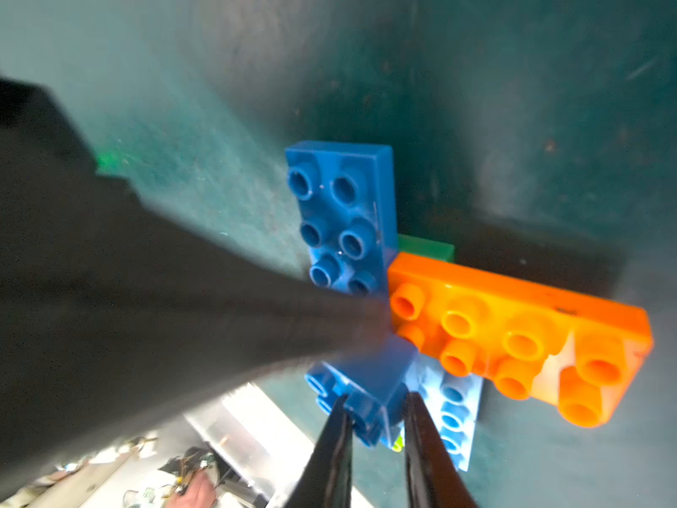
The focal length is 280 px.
Question: Determine whether the spot at pixel (662, 275) is positioned at a distance of less than 4 cm from the camera. True or false?
Answer: False

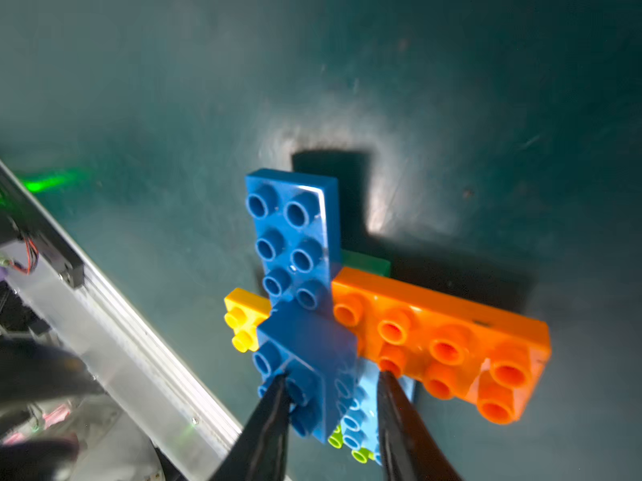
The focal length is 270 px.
Question: Determine whether the spot at pixel (155, 48) is positioned at a distance of less than 6 cm from the camera. True or false?
Answer: False

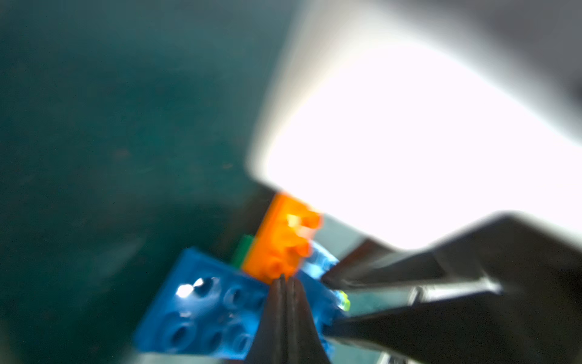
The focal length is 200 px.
Question: Determine whether the spot at pixel (253, 289) is positioned at a distance of less than 19 cm from the camera. True or false?
Answer: True

